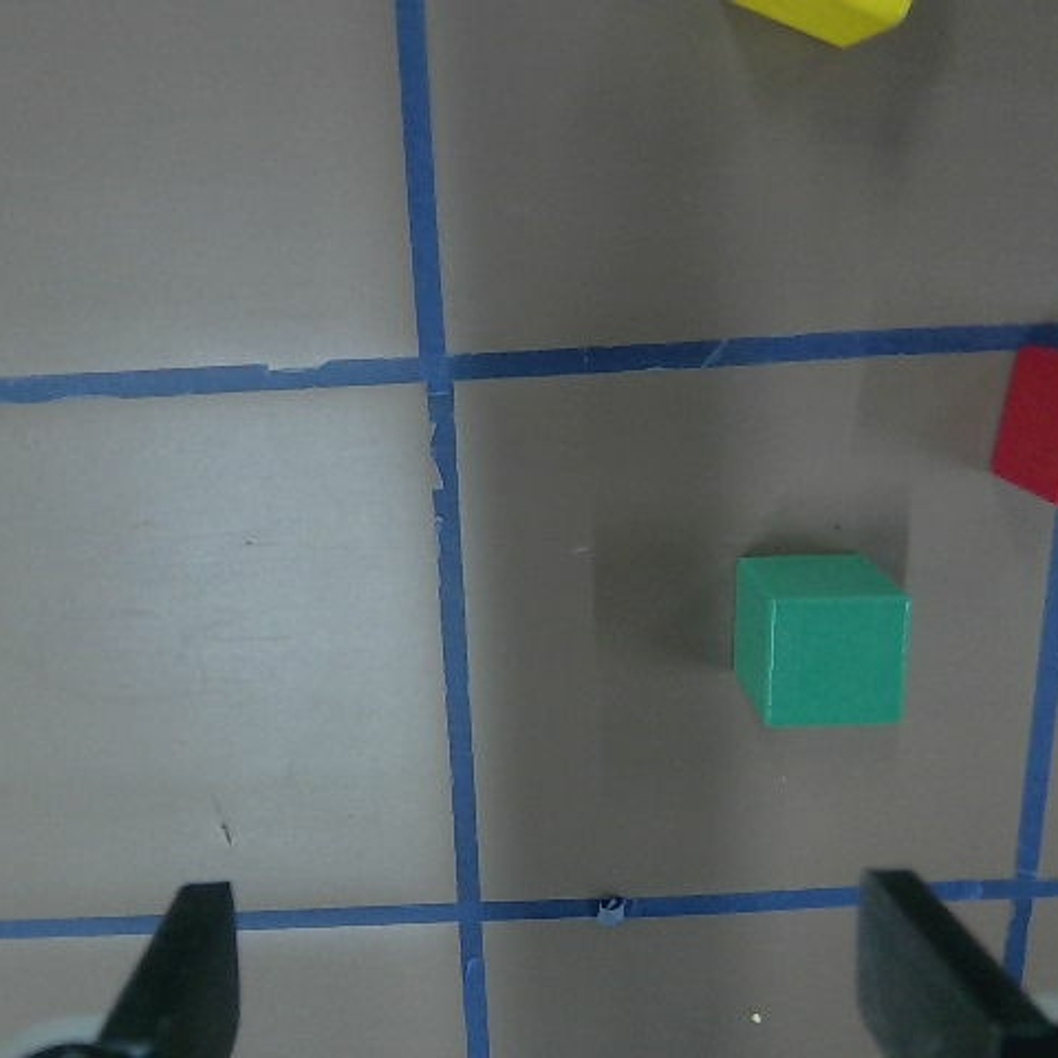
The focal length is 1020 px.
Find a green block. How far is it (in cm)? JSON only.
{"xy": [823, 618], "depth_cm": 35.5}
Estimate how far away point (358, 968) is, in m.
0.460
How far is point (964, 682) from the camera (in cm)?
41.6
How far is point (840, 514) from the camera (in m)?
0.396
